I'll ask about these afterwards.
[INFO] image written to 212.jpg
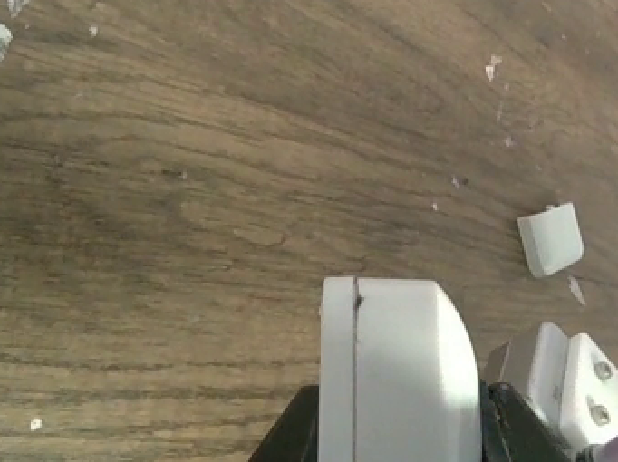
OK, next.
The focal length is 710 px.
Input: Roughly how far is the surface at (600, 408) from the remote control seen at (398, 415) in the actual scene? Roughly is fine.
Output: 0.14 meters
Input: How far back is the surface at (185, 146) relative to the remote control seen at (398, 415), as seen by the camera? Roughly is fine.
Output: 0.18 meters
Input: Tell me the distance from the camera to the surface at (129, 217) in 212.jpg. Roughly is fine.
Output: 0.25 meters
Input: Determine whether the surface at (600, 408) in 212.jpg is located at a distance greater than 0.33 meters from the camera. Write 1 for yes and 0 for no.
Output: 0
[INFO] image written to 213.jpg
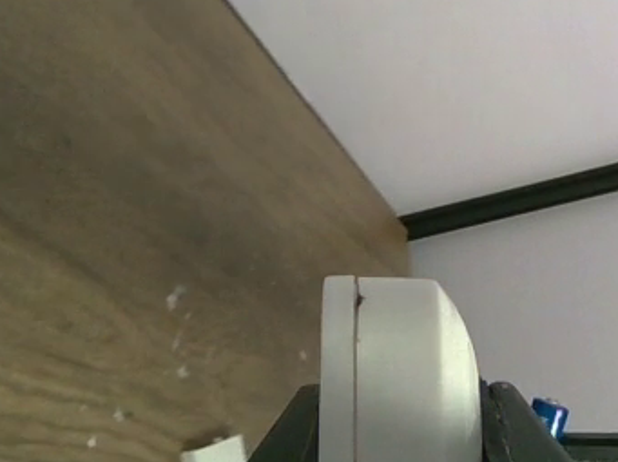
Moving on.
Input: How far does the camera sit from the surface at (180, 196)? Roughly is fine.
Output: 0.49 meters
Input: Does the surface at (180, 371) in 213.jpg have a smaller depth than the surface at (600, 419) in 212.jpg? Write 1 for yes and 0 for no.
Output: 0
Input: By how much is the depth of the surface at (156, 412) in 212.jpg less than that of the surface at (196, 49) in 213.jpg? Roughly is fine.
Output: 0.31 meters
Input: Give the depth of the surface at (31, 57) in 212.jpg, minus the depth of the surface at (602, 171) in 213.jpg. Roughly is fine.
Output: -0.70 meters
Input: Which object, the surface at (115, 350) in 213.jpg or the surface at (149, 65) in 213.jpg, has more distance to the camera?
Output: The surface at (149, 65) in 213.jpg
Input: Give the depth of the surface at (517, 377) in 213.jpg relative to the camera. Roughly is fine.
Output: 0.88 meters
